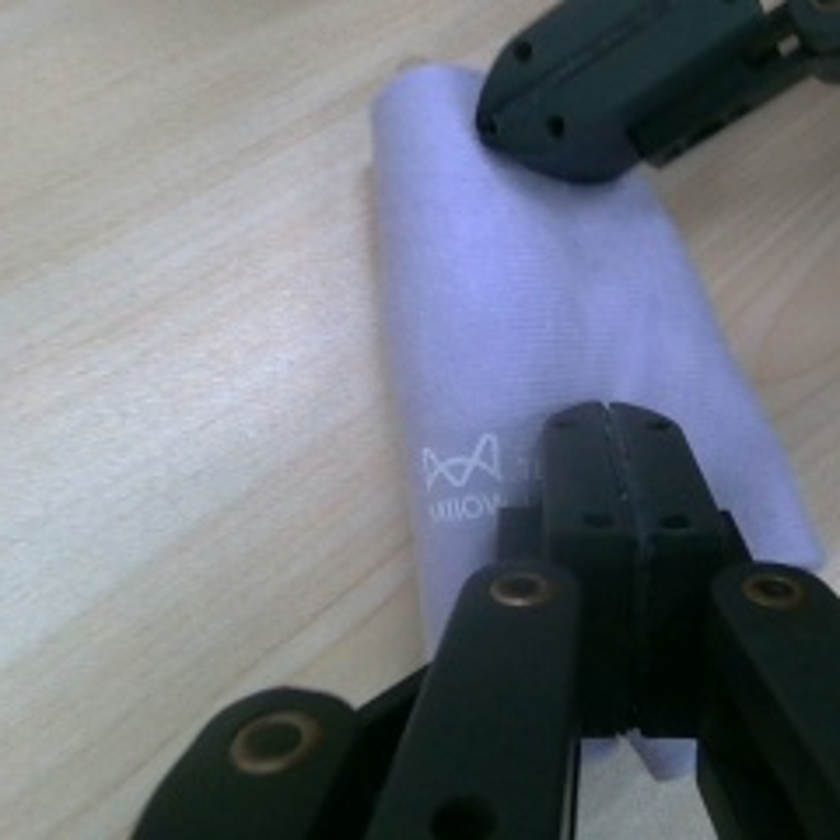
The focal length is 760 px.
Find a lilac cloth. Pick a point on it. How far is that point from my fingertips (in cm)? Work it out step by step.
Where the fingertips would meet: pixel (597, 470), depth: about 11.4 cm
Lilac cloth: pixel (551, 309), depth: about 9.5 cm
Ahead = object depth - fingertip depth = 9.5 - 11.4 = -1.9 cm
Right of the fingertips: about -0.7 cm
Down from the fingertips: about -2.1 cm
Total distance = sqrt(ahead^2 + right^2 + down^2) = sqrt((-1.9)^2 + (-0.7)^2 + (-2.1)^2) = 2.9 cm
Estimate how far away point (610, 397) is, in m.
0.099
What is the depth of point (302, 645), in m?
0.116
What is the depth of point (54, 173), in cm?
11.5
